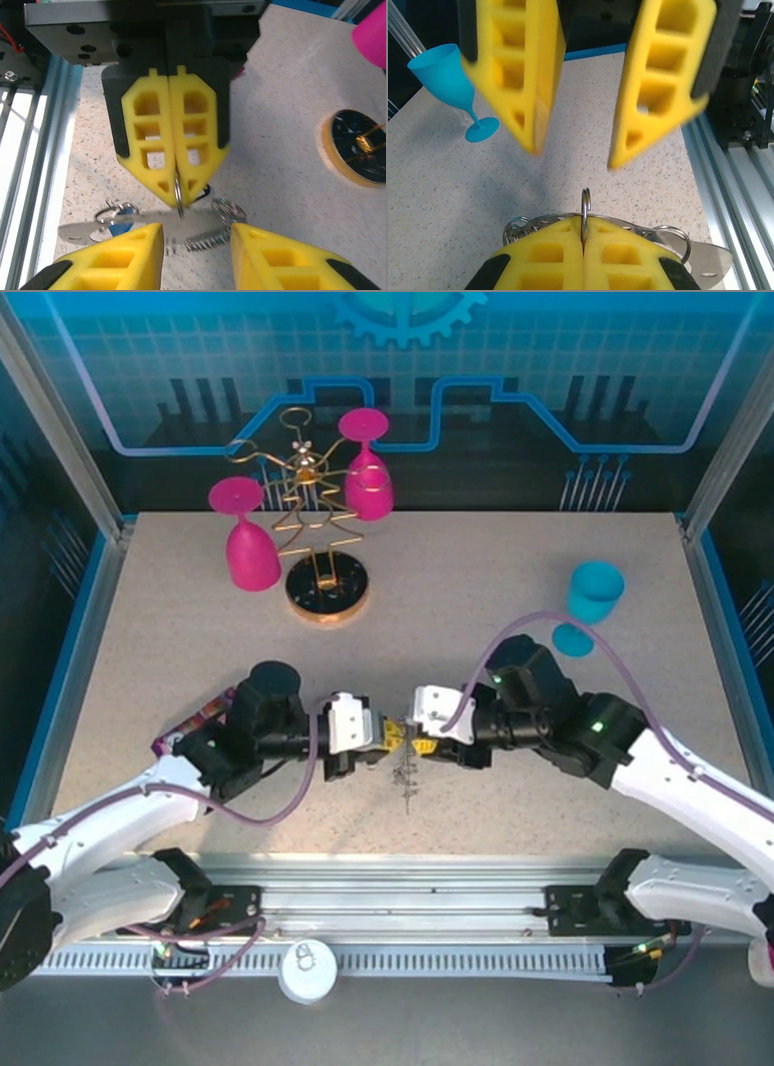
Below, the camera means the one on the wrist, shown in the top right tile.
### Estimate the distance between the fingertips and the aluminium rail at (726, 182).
276mm

